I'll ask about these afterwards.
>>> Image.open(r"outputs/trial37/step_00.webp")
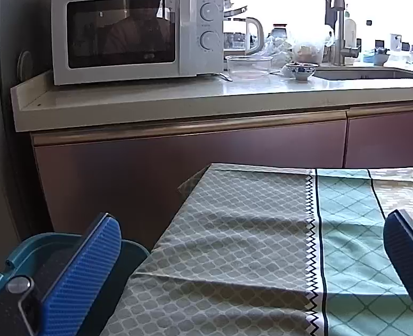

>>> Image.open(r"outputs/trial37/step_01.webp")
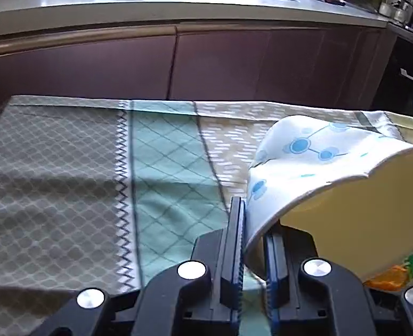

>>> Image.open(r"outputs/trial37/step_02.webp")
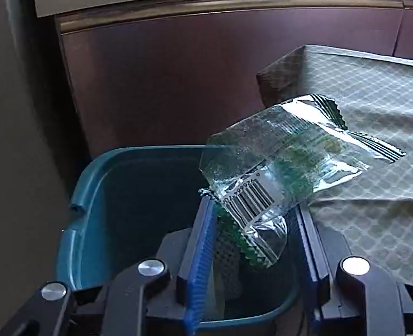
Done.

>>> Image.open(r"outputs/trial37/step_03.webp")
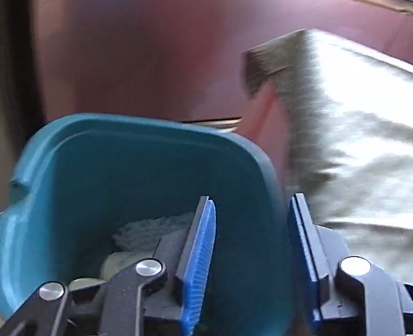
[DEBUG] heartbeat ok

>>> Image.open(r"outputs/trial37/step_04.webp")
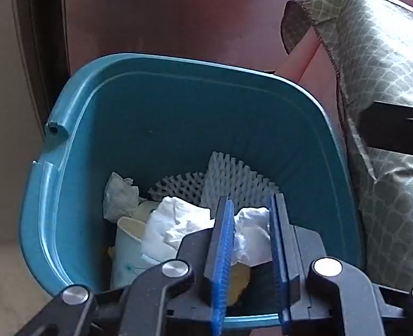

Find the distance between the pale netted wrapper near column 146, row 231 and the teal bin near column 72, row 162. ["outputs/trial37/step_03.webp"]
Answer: 10.8 cm.
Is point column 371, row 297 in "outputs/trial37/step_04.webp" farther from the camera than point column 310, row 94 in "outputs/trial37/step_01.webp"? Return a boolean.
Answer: False
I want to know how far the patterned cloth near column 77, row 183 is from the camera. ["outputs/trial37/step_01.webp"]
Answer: 28.6 cm.
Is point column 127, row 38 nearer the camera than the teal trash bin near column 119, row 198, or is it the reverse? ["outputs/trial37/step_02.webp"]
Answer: The teal trash bin near column 119, row 198.
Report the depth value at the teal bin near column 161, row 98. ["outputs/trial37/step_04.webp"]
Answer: 25.7 cm.
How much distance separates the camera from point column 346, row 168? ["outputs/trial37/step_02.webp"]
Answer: 12.0 cm.
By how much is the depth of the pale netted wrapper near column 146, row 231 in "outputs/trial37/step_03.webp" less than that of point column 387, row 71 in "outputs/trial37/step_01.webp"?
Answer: 122.0 cm.
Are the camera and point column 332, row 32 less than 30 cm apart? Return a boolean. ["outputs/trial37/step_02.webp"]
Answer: False
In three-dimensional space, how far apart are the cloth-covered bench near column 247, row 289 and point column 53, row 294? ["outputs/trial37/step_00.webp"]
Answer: 22.2 cm.
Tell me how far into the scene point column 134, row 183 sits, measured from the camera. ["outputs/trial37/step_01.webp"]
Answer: 30.3 cm.
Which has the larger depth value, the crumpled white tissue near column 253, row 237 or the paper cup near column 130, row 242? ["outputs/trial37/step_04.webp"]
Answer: The paper cup.
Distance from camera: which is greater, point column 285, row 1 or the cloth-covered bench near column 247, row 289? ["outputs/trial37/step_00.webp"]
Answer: Point column 285, row 1.
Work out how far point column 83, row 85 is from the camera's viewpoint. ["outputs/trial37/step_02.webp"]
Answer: 50.9 cm.
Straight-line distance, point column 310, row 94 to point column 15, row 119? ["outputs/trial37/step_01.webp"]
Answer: 115.7 cm.
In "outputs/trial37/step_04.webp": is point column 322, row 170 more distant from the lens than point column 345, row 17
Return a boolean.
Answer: False
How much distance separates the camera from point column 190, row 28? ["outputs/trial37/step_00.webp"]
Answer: 75.3 cm.
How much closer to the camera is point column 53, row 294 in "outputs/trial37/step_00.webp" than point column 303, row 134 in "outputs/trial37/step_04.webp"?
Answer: 17.9 cm.
